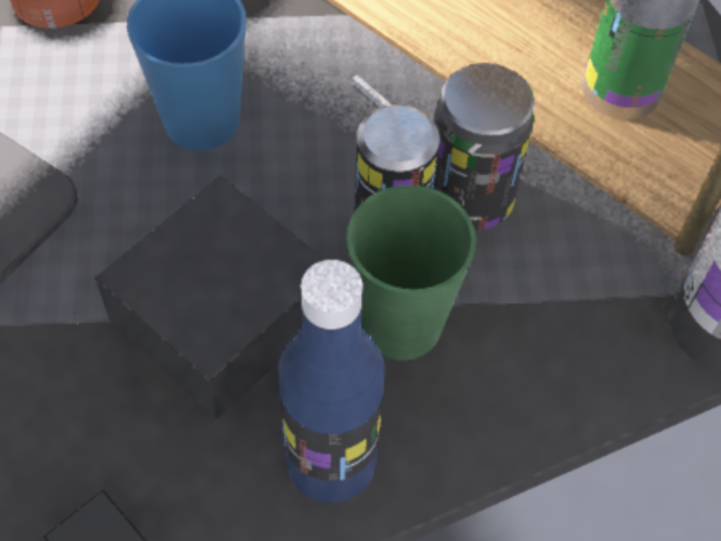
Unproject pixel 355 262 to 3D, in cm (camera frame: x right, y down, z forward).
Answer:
(-0.3, -0.5, 70.0)

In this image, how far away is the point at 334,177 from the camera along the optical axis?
874 millimetres

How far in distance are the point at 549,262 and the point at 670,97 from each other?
187 mm

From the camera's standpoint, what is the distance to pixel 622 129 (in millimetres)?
895

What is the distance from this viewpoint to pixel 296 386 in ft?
2.034

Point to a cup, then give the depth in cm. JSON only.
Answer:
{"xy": [408, 256], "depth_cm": 78.5}

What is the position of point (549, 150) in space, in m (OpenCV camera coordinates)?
(0.147, -0.094, 0.886)

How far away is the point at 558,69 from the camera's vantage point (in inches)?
36.42

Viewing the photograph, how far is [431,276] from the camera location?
2.598ft

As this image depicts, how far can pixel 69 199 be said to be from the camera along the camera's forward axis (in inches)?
33.29

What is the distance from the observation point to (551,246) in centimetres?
84.6

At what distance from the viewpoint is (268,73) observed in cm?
92.6
